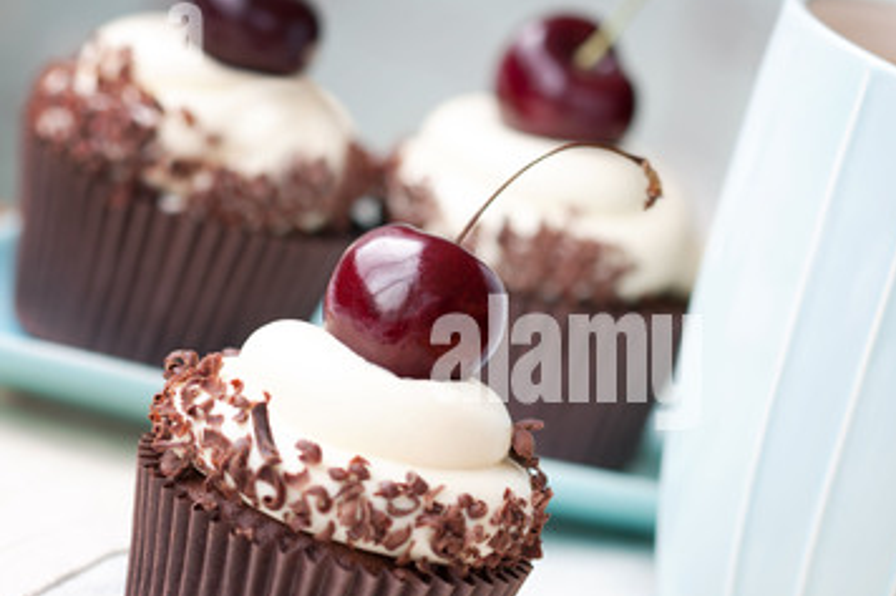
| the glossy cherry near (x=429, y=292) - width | 0.027 meters |
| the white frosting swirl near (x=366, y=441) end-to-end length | 0.062 meters |
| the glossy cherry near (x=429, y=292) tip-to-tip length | 0.056 meters |
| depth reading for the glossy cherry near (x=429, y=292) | 0.380 meters |
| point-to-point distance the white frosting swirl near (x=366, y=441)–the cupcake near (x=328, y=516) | 0.014 meters |
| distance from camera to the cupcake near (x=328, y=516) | 0.380 meters |
